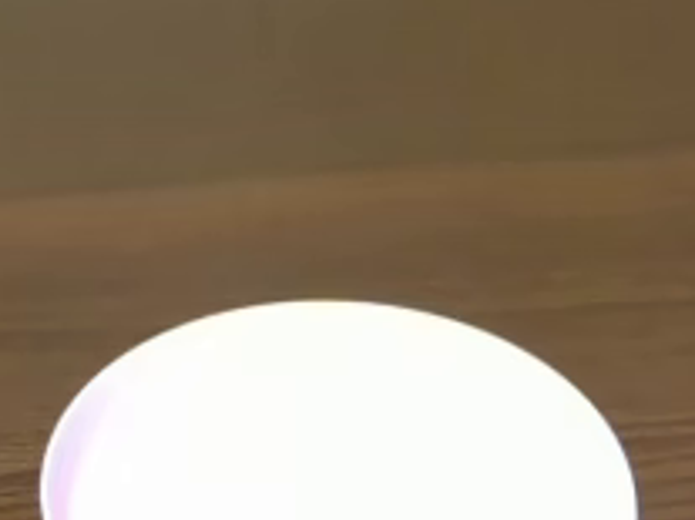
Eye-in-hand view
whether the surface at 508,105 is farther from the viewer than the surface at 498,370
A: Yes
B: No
A: Yes

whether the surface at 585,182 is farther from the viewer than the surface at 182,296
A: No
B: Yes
B: Yes

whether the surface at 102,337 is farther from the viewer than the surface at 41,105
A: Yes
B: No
B: No

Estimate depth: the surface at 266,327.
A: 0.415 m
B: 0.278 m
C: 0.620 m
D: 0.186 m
A: 0.415 m

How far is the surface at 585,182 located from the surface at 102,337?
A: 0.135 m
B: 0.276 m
B: 0.276 m

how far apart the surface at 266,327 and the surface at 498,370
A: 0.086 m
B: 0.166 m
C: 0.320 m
A: 0.086 m

